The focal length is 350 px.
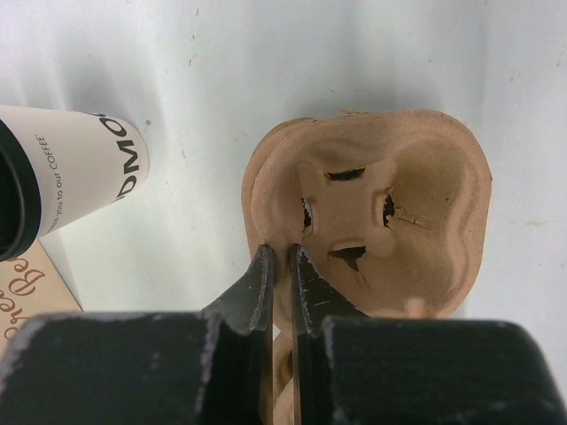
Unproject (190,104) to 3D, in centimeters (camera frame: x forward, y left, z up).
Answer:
(24.3, 6.8, 7.3)

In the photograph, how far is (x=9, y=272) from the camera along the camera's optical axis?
0.301 m

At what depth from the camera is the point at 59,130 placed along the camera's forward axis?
0.634 feet

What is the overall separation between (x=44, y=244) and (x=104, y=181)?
6.59 inches

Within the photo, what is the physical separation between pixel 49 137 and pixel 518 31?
25.2 centimetres

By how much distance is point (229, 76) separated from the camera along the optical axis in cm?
23.0

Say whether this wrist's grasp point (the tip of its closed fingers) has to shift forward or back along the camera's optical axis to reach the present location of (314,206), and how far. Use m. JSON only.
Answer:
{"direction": "forward", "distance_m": 0.028}

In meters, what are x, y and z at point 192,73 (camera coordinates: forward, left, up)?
(0.237, 0.065, 0.093)

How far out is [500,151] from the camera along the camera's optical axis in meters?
0.192

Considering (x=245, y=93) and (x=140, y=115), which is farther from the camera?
(x=140, y=115)

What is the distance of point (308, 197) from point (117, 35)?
0.192 m

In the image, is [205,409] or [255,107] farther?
[255,107]

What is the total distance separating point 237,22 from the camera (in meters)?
0.219

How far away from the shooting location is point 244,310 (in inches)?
3.14

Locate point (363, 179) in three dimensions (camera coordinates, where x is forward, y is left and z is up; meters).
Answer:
(0.175, -0.038, 0.015)

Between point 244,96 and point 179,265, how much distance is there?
0.147m

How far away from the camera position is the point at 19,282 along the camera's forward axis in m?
0.305

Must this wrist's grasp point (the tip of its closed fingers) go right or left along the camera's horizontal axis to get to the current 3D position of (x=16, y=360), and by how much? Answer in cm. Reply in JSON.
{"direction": "left", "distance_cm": 2.4}

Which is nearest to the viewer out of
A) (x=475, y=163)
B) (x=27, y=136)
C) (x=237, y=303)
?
(x=237, y=303)

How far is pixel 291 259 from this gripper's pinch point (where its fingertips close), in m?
0.026

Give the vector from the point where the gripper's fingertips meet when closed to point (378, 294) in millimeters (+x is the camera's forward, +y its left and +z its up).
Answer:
(19, -46, -26)

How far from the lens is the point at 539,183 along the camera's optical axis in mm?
190

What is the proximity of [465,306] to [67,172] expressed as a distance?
253 millimetres

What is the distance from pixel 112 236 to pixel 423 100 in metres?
0.268

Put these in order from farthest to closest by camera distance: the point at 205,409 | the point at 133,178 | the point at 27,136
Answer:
the point at 133,178, the point at 27,136, the point at 205,409

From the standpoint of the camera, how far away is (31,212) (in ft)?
0.561

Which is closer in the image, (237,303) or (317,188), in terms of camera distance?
(237,303)
